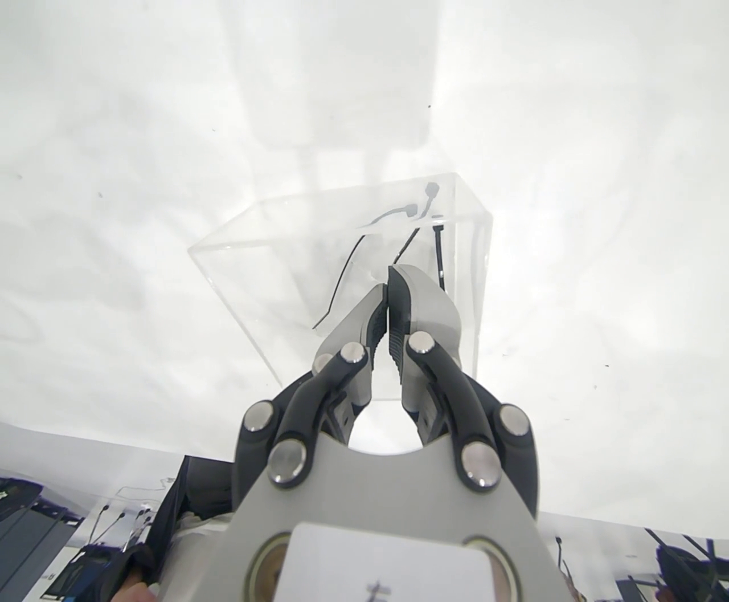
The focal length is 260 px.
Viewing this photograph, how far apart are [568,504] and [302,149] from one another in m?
0.484

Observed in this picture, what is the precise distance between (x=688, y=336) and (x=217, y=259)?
26.8 cm

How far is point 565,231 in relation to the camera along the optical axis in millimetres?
114

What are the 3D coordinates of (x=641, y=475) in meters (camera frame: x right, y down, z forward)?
(0.264, 0.200, 0.262)

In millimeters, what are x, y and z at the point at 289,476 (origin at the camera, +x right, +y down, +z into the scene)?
(-21, 43, 56)

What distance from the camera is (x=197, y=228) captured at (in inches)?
4.88

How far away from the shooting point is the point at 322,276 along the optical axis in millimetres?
136

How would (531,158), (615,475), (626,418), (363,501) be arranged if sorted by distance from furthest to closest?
(615,475)
(626,418)
(531,158)
(363,501)

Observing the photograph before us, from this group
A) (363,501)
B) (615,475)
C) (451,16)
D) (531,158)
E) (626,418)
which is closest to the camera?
(363,501)

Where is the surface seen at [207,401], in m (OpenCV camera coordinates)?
(-0.158, 0.106, 0.223)

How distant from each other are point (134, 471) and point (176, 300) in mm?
3967

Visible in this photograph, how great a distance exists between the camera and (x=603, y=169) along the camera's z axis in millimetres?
99

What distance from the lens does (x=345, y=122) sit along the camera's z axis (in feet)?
0.311

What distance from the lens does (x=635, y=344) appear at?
0.153m

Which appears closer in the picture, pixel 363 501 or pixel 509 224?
pixel 363 501

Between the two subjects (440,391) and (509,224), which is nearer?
(440,391)

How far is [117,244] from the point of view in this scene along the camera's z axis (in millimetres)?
131

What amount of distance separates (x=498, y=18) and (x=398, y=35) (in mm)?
30

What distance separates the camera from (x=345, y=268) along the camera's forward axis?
0.435ft

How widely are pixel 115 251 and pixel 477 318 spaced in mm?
200

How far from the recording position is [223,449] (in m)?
0.290

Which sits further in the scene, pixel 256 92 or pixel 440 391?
pixel 256 92

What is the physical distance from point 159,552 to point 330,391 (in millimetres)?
1030
